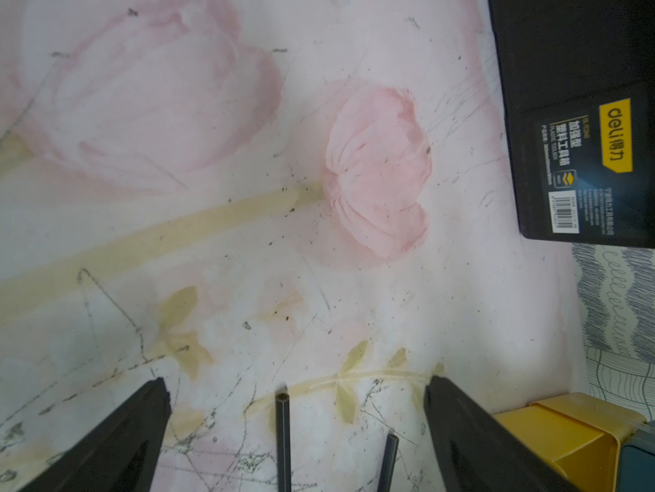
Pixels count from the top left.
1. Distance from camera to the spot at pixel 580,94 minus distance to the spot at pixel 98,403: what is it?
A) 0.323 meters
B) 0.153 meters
B
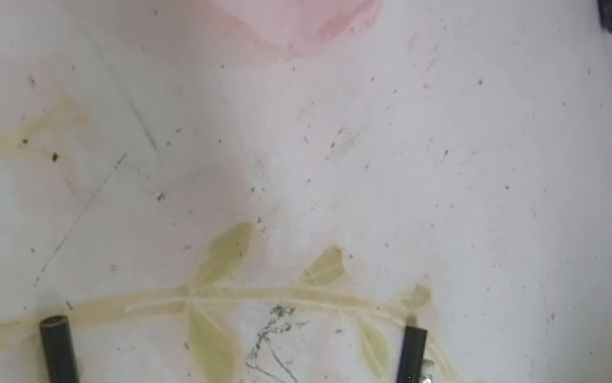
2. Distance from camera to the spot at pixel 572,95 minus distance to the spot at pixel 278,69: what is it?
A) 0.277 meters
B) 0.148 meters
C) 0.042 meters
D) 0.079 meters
B
